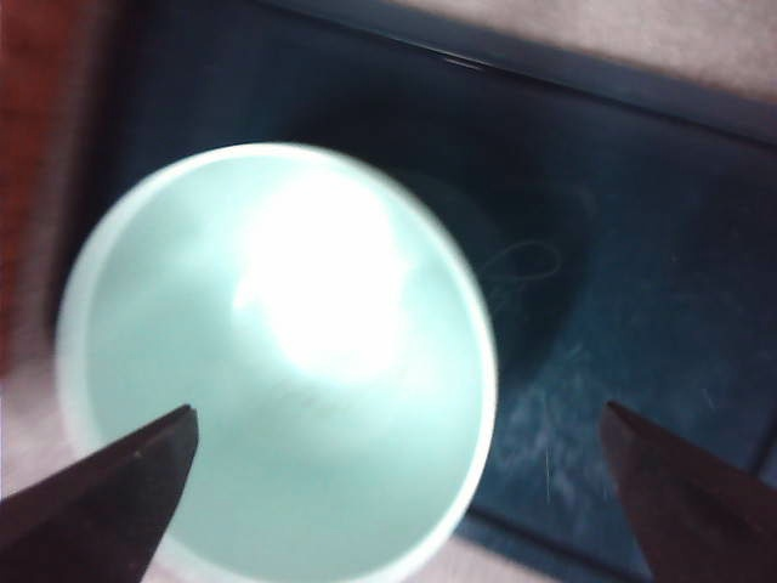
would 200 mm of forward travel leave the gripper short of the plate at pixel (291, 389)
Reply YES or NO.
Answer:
NO
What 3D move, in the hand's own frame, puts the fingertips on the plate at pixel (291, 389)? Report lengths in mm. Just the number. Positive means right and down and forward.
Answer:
(-41, 36, 73)
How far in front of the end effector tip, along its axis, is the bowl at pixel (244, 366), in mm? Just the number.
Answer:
76
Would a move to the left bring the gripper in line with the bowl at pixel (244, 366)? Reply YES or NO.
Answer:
YES
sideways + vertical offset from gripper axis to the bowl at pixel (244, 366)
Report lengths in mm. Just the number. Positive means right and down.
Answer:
(-58, 28)
